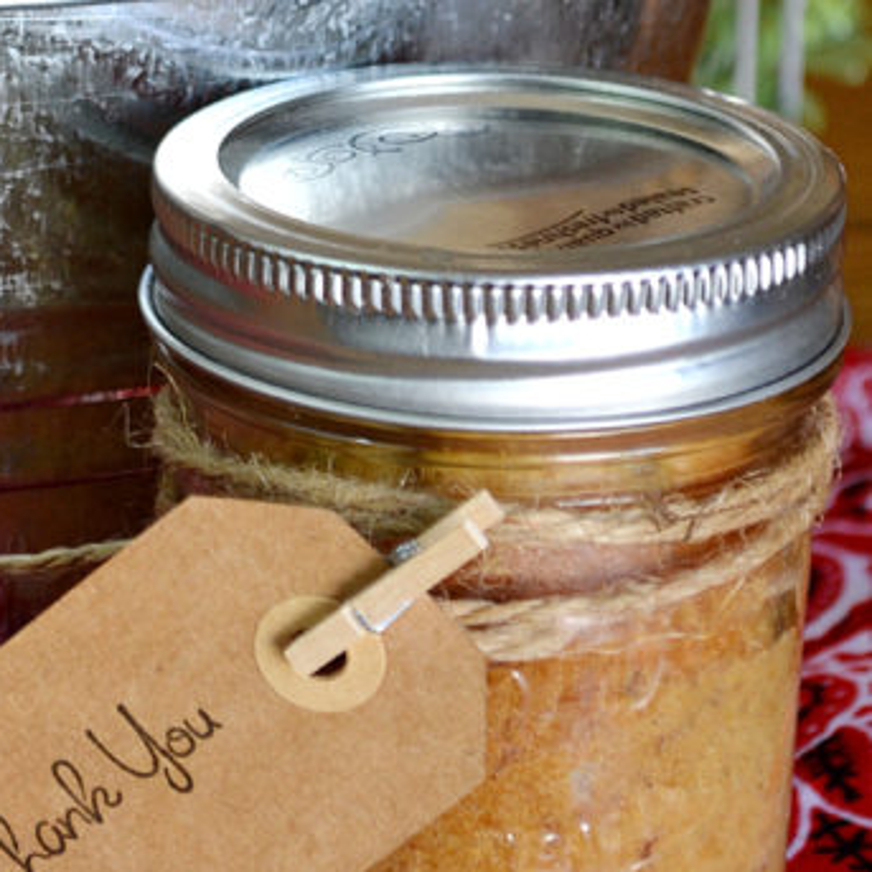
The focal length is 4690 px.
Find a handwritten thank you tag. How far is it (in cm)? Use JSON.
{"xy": [118, 809], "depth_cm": 48.8}
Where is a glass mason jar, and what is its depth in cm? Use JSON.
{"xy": [588, 585], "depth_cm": 47.4}
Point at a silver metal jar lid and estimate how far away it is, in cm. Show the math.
Pixel: (499, 250)
Edge pixels: (153, 235), (837, 260)
Size in the image = √((837 - 153)² + (260 - 235)²) = 684 px
Actual size ≈ 7.0 cm
Depth = focal length × actual size / size in the image = 4690 × 7.0 / 684 = 48.0 cm
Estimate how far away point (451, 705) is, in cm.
47.3
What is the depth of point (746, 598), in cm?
48.6
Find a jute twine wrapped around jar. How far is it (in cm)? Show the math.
Pixel: (545, 532)
Edge pixels: (163, 502), (789, 547)
Size in the image = √((789 - 163)² + (547 - 502)²) = 628 px
Actual size ≈ 6.3 cm
Depth = focal length × actual size / size in the image = 4690 × 6.3 / 628 = 47.0 cm
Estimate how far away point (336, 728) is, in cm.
47.7
